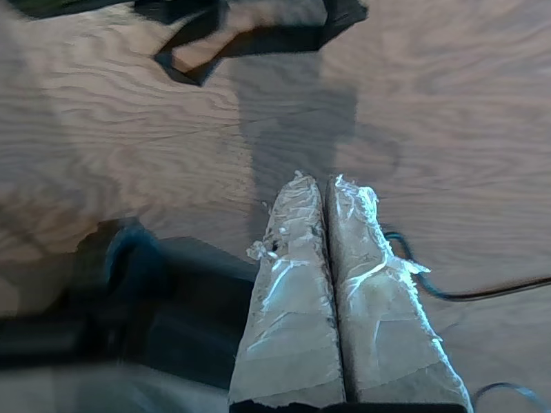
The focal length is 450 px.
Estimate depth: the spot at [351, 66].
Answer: 46.0cm.
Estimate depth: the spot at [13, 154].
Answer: 57.0cm.
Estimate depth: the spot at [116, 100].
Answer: 51.4cm.
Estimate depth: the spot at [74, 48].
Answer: 48.5cm.
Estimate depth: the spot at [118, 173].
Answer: 56.8cm.
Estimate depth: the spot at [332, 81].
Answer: 47.1cm.
